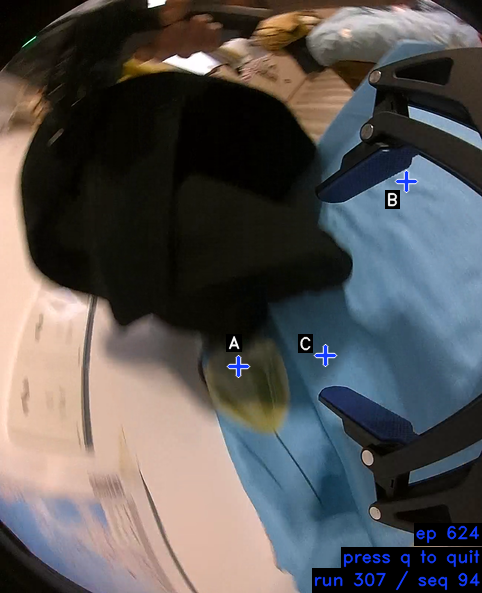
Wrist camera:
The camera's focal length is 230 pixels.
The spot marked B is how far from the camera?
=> About 12.8 centimetres.
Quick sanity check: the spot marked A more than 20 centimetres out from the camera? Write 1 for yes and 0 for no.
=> 1
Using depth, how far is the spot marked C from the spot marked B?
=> About 15.3 centimetres.
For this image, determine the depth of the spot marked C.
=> About 17.2 centimetres.
